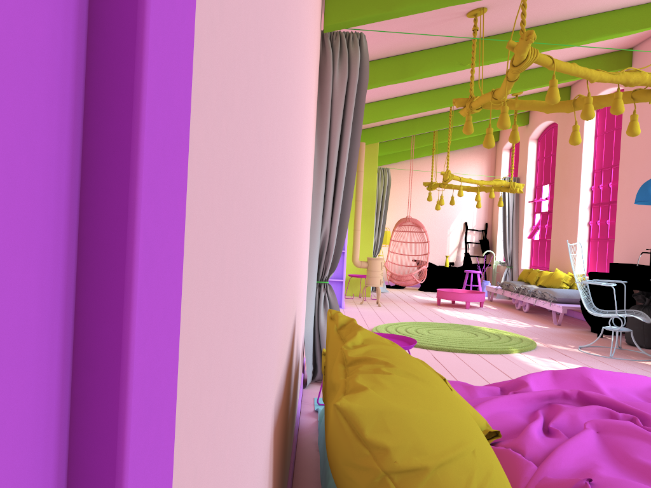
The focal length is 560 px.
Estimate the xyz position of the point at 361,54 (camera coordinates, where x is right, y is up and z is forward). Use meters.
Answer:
(0.29, 1.57, 4.52)

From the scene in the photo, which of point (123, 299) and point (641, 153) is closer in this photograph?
point (123, 299)

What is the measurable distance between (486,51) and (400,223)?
5001 mm

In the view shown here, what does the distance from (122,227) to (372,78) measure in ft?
20.5

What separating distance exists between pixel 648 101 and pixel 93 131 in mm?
5062

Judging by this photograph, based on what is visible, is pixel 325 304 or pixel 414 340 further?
pixel 325 304

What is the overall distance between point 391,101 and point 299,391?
5.63 meters

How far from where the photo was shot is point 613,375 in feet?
9.62

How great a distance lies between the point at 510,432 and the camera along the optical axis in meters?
2.29

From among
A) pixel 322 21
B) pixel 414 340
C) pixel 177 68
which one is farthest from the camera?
pixel 322 21

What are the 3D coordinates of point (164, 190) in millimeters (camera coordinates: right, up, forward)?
(-71, 26, 249)

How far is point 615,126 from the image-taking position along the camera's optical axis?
9.02 m

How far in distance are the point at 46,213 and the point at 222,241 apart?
26 centimetres

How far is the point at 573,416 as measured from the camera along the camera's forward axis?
237 cm

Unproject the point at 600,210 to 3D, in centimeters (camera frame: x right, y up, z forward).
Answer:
(456, 67, 934)

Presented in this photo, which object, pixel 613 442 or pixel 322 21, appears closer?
pixel 613 442

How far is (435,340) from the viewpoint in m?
6.18

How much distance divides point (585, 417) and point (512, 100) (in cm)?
354

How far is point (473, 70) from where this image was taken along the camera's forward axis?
5.29 m

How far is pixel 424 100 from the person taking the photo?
819 cm

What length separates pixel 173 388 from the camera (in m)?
0.28

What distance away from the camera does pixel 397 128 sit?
10211mm

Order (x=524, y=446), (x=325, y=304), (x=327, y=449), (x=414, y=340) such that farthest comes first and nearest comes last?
1. (x=325, y=304)
2. (x=414, y=340)
3. (x=524, y=446)
4. (x=327, y=449)
